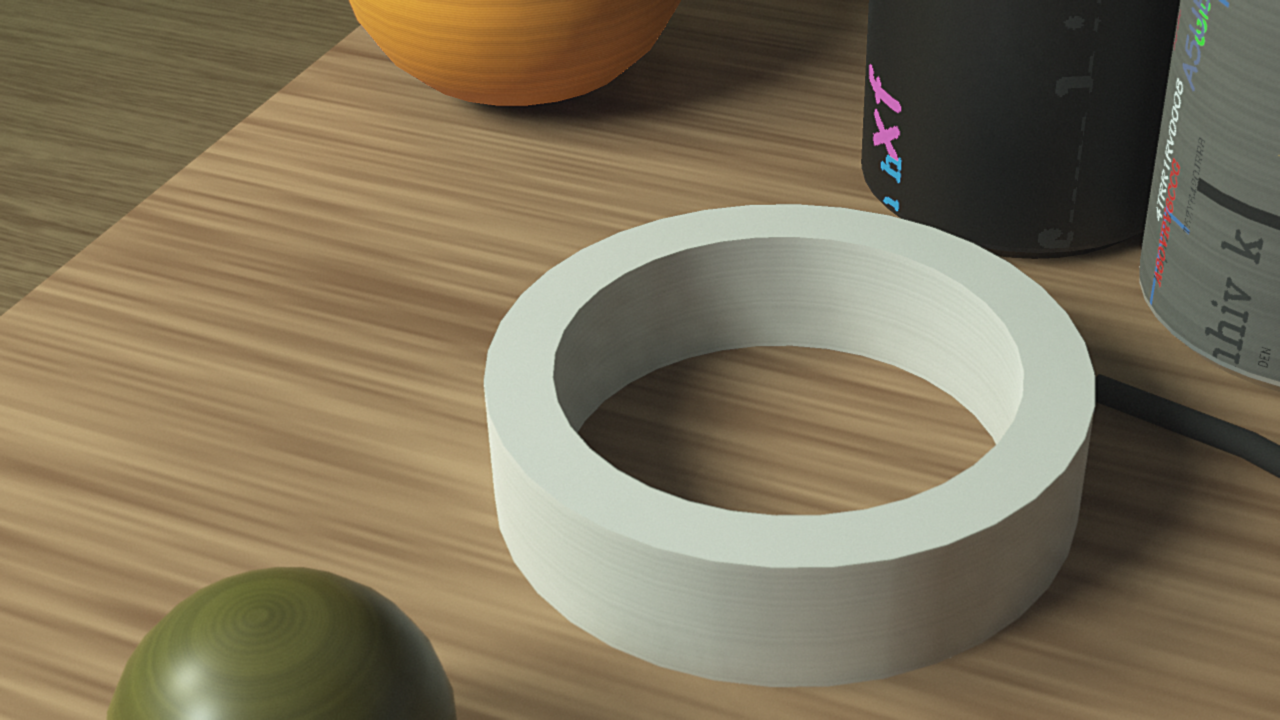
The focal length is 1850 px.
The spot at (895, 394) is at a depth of 332 millimetres.
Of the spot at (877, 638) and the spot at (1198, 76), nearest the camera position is the spot at (877, 638).
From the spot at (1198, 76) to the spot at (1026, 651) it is 104 millimetres.
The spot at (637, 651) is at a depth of 280 millimetres.
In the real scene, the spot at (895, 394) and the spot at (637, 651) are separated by 79 millimetres, point to point.
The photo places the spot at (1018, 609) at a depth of 284 millimetres.
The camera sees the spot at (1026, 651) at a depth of 279 millimetres.
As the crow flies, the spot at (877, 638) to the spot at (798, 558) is 19 millimetres.
